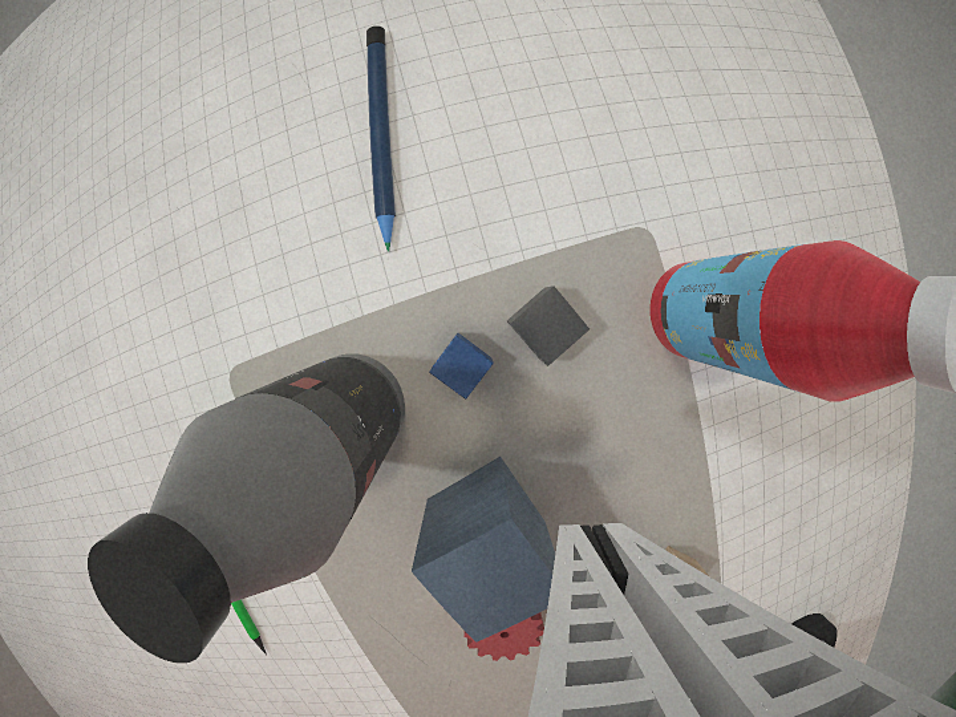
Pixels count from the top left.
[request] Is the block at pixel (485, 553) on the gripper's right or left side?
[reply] left
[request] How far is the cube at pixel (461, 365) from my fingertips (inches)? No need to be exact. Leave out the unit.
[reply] 5
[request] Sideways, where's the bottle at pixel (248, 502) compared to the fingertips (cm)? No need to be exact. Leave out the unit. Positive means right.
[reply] -8
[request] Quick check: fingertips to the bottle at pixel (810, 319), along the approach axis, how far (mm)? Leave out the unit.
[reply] 20
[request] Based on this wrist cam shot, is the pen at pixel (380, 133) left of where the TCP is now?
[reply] Yep
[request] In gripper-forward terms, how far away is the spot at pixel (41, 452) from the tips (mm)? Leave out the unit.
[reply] 136
